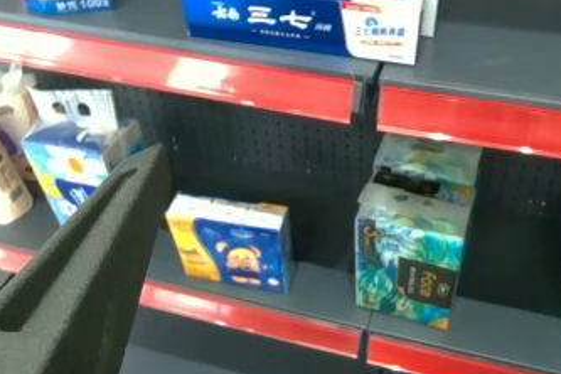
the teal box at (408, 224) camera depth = 26 in
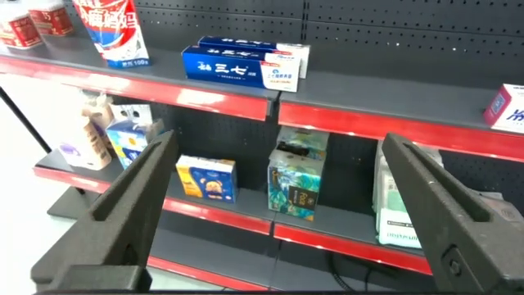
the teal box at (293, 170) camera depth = 26 in
